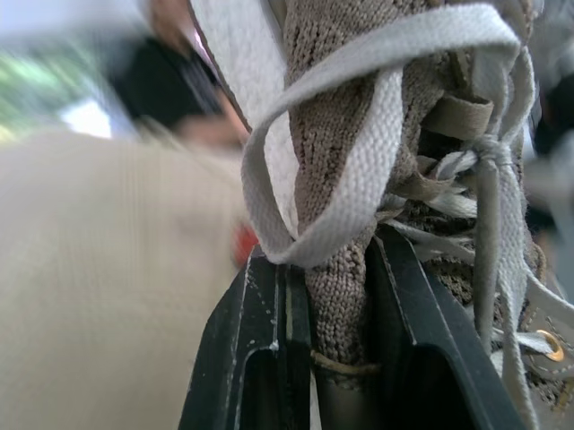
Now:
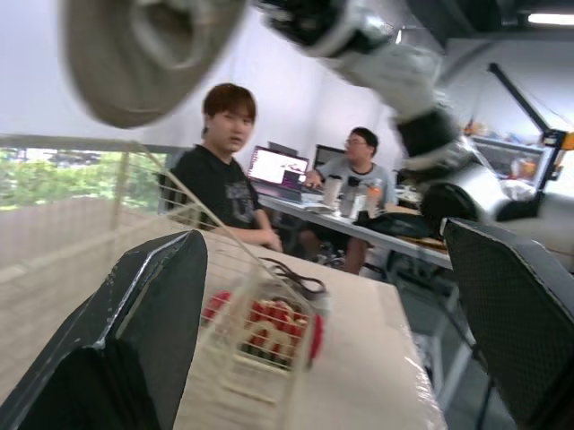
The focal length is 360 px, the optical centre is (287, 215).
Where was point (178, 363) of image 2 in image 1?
on the gripper
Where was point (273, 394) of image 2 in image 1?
hidden
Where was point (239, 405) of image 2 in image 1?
hidden
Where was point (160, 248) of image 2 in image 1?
on the gripper
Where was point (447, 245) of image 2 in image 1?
on the gripper
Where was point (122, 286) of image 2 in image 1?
on the gripper
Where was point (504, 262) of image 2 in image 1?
on the gripper
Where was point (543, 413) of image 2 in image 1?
on the gripper
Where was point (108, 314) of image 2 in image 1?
on the gripper
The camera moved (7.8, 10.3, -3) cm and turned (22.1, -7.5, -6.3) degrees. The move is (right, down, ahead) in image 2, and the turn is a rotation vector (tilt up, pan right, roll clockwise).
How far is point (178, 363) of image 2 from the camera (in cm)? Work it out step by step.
Match in image 1: it moves with the camera, so can't triangulate
Depth by eye: about 7.7 cm
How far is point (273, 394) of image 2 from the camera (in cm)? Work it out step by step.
Match in image 1: hidden, so can't triangulate
Depth by eye: about 37.9 cm
